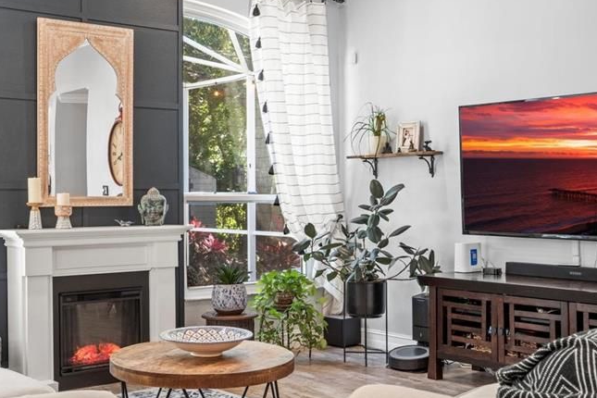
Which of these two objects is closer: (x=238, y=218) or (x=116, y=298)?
(x=116, y=298)

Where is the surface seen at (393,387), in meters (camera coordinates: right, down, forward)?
(0.25, 0.50, 2.13)

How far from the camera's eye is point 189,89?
5.81m

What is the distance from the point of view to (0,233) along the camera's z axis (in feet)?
14.9

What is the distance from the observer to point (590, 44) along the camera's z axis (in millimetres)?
4916

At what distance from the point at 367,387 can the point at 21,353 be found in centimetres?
303

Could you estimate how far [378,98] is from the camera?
6161 millimetres

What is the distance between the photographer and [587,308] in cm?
440

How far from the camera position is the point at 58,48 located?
483 centimetres

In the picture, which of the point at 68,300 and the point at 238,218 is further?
the point at 238,218

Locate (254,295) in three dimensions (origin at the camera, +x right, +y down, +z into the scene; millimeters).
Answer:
(-337, 729, 5980)

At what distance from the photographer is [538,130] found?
5.06 m

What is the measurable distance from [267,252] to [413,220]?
1.14 meters

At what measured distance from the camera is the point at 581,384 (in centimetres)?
164

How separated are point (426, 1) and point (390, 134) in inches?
39.5

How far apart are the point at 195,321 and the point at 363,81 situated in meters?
2.28

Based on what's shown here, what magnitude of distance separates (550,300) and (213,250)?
2.43 meters

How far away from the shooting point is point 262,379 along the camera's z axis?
3.03m

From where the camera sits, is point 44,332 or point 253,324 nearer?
point 44,332

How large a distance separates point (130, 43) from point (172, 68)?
1.30 feet

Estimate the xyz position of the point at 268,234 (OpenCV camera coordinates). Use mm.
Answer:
(-233, 277, 6184)
